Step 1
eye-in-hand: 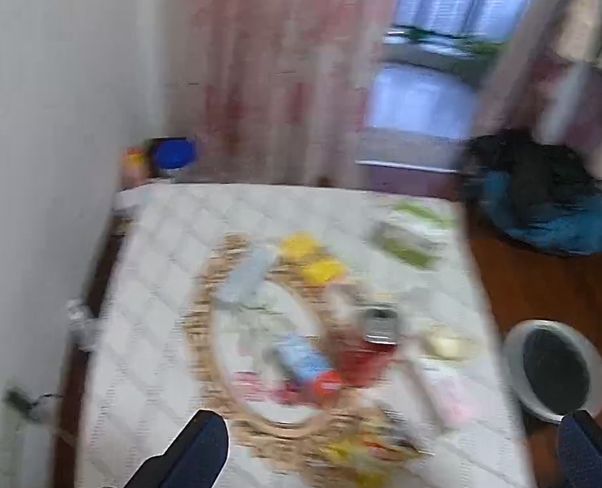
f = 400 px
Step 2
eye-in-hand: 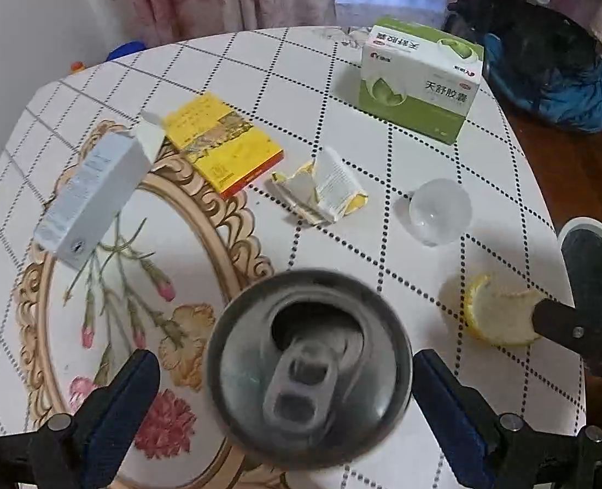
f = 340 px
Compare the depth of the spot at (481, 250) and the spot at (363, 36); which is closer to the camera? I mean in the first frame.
The spot at (363, 36)
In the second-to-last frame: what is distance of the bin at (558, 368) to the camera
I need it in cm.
79 cm
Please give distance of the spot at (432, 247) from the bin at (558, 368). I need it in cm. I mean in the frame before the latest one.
51 cm
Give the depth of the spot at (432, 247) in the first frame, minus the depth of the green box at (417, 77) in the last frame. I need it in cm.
45 cm
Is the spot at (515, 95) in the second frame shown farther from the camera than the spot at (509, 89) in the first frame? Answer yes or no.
No
